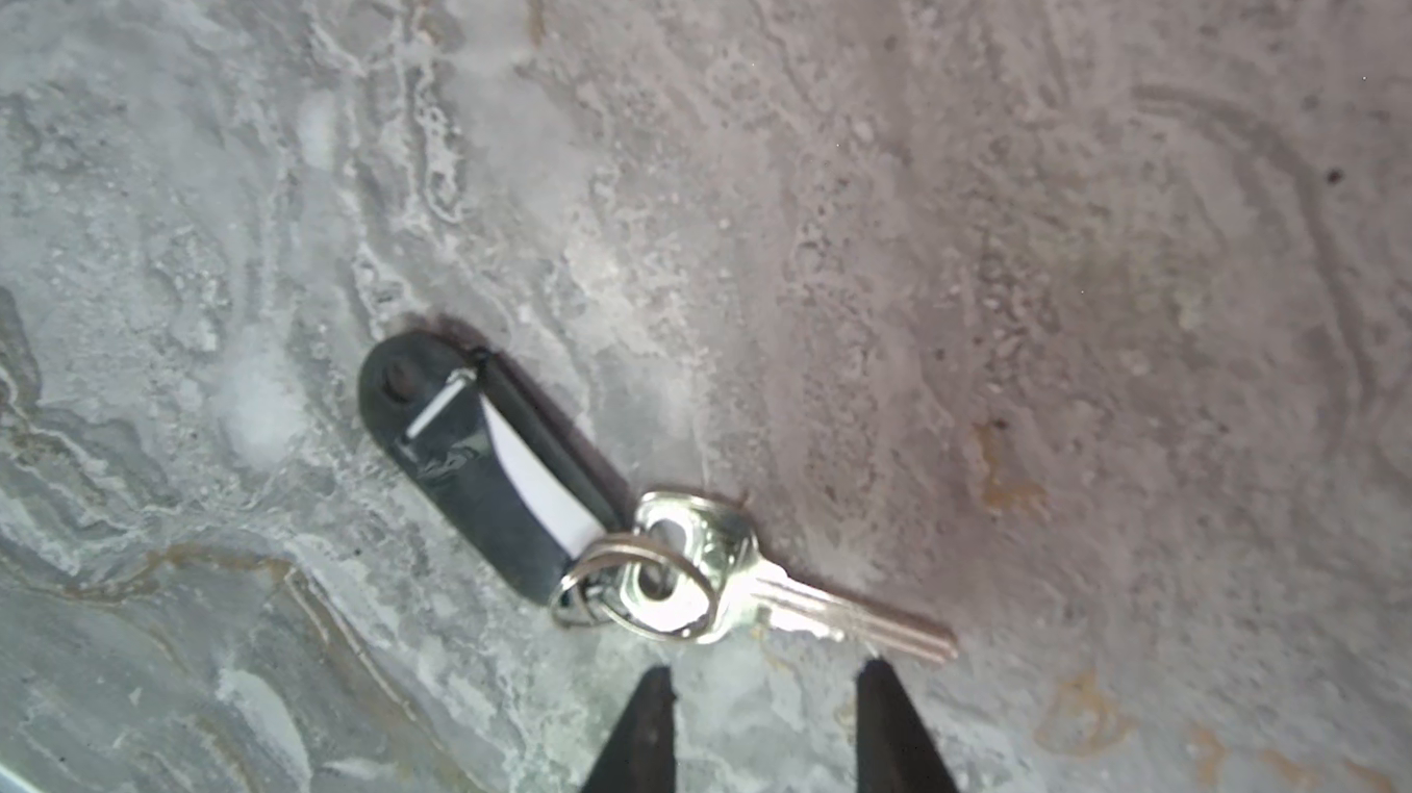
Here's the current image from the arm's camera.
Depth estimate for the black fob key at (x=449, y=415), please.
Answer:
about 10.8 cm
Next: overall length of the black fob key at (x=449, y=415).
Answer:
about 4.3 cm
